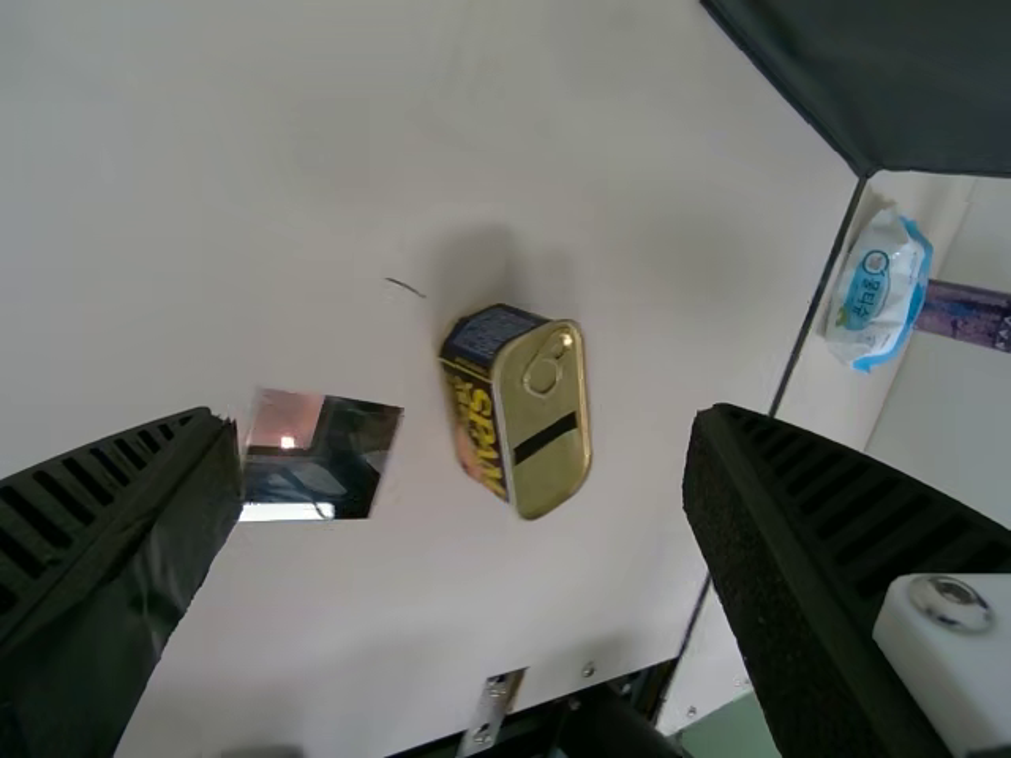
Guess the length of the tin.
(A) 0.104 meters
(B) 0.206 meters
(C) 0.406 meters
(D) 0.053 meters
A
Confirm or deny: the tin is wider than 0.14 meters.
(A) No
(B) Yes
A
